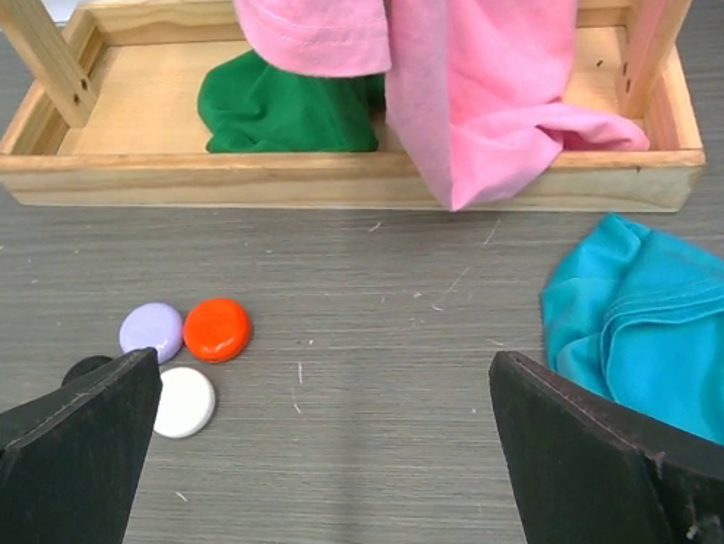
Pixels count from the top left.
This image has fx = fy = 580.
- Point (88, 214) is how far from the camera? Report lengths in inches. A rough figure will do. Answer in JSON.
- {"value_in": 20}
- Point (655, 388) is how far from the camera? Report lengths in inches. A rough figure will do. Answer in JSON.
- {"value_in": 13}
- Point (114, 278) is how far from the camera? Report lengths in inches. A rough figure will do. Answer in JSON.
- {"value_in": 18}
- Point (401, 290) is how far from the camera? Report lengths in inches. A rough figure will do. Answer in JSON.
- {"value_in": 17}
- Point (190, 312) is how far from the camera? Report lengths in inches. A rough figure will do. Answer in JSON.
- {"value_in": 17}
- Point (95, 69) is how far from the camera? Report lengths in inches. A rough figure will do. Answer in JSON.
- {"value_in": 23}
